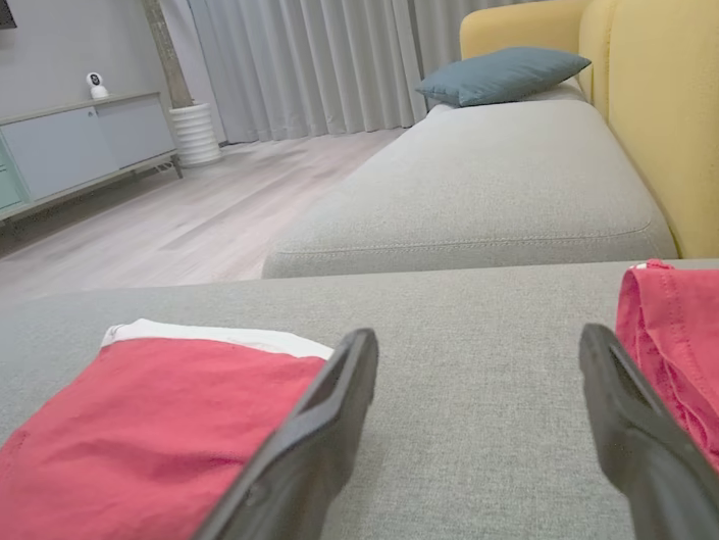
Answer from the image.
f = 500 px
Ranking pixel (643, 199) and pixel (546, 127) by distance from the camera, which comes out farther?
Answer:
Pixel (546, 127).
Estimate the camera's range to pixel (210, 306). Give it in cm.
Answer:
47.8 cm.
does pixel (560, 61) sit closer to the lens than pixel (349, 60) does
Answer:
Yep.
What distance is pixel (111, 418) from the camera at, in cm?
Answer:
25.3 cm.
Camera-to-pixel (664, 523) range, in cm?
Answer:
5.8 cm.
How far are pixel (210, 306) and pixel (111, 418) from each other, in cm?
Answer:
22.8 cm.
How far is pixel (560, 61) from pixel (643, 199), in cm?
Answer:
117.8 cm.
